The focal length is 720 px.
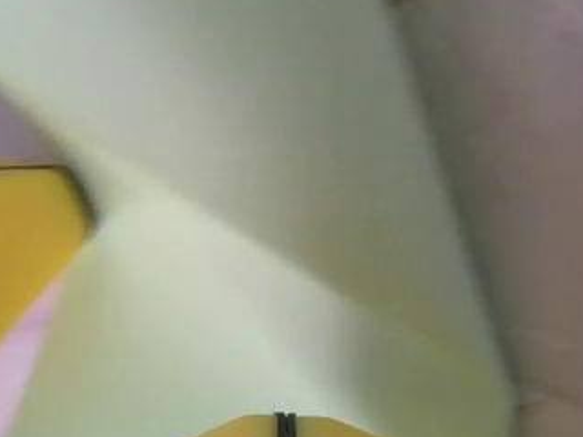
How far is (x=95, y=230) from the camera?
0.14 meters

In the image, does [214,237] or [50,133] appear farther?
[50,133]

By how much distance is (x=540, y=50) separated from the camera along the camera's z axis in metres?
0.06

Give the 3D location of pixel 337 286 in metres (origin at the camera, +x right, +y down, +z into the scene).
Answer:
(0.006, 0.009, 0.096)

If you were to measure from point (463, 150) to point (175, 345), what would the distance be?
0.256 ft

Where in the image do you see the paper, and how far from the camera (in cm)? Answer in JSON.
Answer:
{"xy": [159, 20], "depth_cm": 9.7}

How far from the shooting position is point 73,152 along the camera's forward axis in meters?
0.13

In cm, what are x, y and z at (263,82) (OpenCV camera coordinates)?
(-0.4, -1.7, 8.9)

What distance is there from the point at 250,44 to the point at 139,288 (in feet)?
0.21

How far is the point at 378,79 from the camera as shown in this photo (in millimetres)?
77

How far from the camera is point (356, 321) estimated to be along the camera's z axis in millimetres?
97

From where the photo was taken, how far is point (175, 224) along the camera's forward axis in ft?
0.38

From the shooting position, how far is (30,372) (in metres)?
0.20

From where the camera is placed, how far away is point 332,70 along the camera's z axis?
0.08 meters

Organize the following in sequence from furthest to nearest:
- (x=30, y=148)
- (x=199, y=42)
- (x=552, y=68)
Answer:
(x=30, y=148) → (x=199, y=42) → (x=552, y=68)

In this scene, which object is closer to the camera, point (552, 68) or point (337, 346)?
point (552, 68)

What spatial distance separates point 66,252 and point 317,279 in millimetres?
53
